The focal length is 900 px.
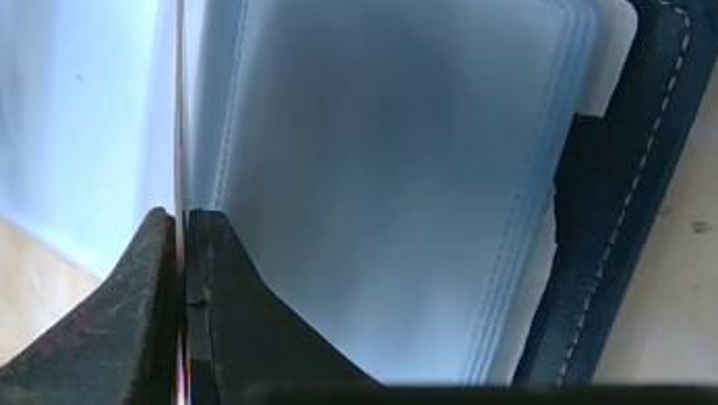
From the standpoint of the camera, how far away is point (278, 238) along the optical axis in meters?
0.17

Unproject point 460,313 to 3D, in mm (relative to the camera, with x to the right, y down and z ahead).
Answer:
(15, 17, 149)

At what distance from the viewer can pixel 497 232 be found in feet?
0.46

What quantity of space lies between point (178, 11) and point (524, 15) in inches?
2.61

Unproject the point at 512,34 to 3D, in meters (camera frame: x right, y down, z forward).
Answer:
(0.021, -0.024, 0.129)

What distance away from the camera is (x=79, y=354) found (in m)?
0.08

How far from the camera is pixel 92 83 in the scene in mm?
183

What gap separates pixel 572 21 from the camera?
4.89 inches

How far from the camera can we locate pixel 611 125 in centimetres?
13.2

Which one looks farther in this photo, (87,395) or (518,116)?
(518,116)

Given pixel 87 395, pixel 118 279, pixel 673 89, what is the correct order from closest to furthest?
pixel 87 395 < pixel 118 279 < pixel 673 89

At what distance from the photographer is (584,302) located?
0.472 ft

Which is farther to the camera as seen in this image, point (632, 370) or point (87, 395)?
point (632, 370)

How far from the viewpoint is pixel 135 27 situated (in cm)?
17.0

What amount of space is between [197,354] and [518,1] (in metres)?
0.07

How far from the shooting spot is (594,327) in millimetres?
145

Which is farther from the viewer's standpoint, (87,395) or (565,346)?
(565,346)

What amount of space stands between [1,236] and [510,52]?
18.3cm

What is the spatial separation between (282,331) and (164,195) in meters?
0.09

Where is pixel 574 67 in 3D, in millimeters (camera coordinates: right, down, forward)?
(29, -19, 126)

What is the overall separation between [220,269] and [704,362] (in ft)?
0.24

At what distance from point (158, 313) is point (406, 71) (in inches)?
2.36

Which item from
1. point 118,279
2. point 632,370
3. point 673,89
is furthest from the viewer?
point 632,370
